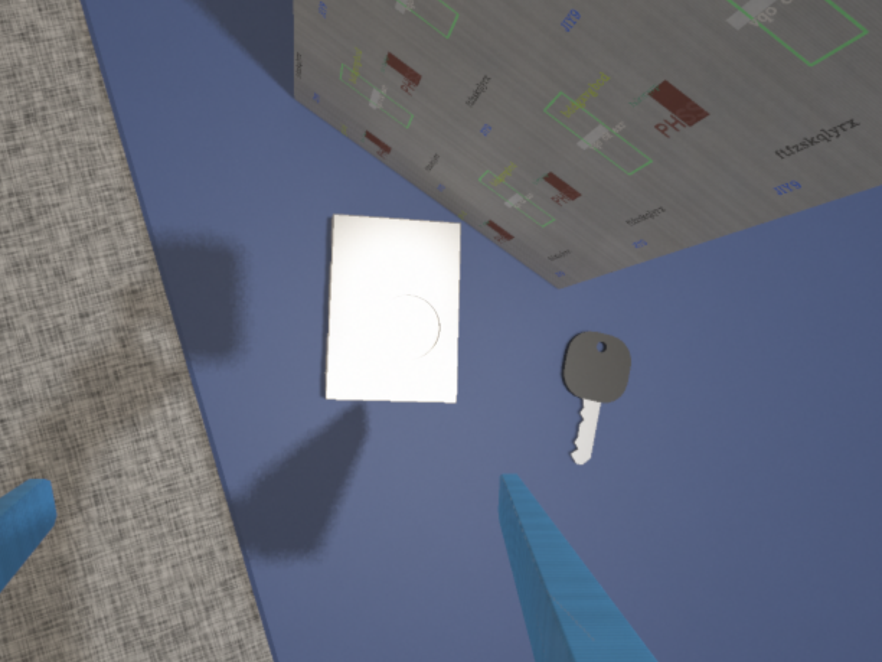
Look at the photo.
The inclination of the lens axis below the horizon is 76°.
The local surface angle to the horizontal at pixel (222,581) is 0°.
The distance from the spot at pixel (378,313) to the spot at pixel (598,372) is 8.5 cm.
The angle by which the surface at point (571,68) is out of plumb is 0°.
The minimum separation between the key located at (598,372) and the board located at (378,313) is 4.2 cm.
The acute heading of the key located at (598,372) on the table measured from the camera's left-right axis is 78°.
